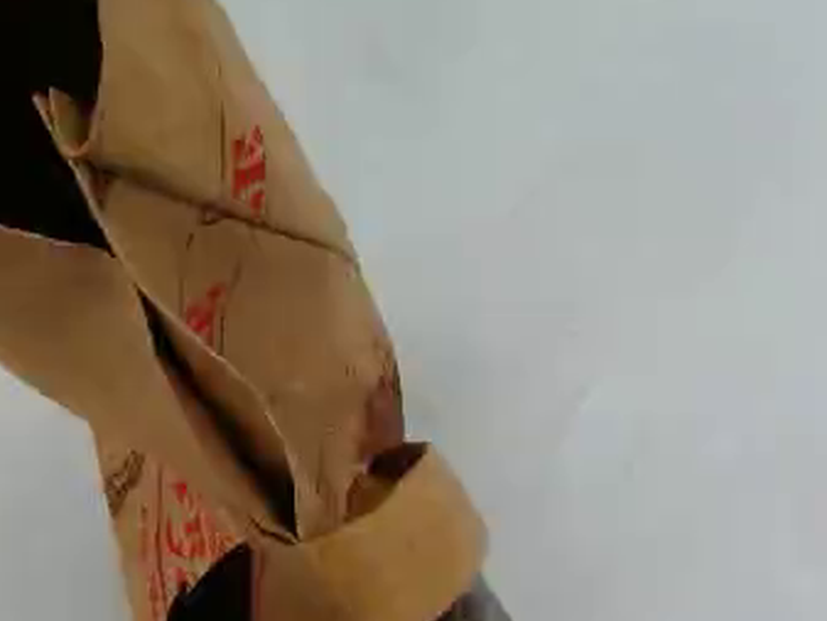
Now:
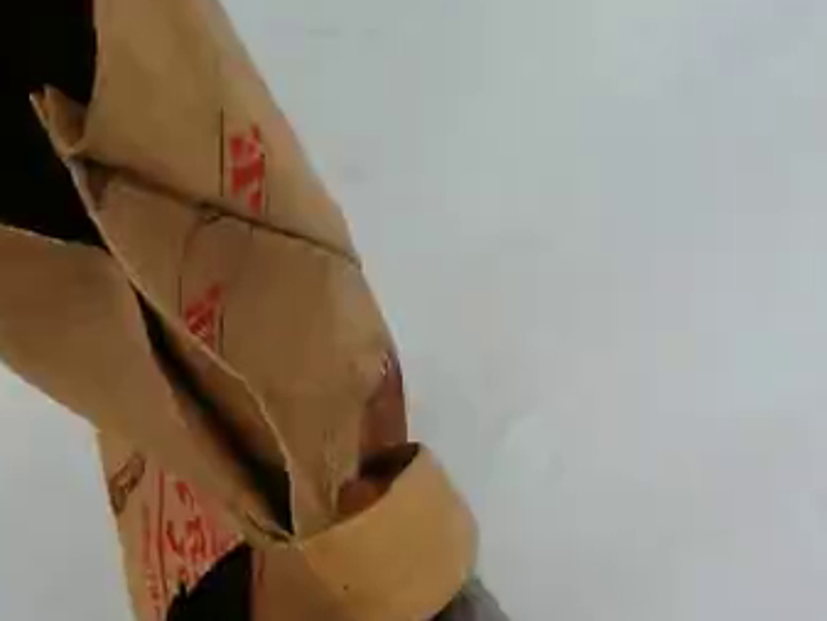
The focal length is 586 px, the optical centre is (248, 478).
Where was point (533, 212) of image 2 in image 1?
[629, 103]
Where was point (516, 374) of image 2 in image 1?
[599, 323]
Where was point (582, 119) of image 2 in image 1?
out of view
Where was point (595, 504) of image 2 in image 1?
[693, 492]
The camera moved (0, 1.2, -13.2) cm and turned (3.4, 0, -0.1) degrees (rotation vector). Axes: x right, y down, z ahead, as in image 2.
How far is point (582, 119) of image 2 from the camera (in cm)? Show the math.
Match in image 1: out of view, so can't triangulate
Depth by eye ≈ 55.5 cm
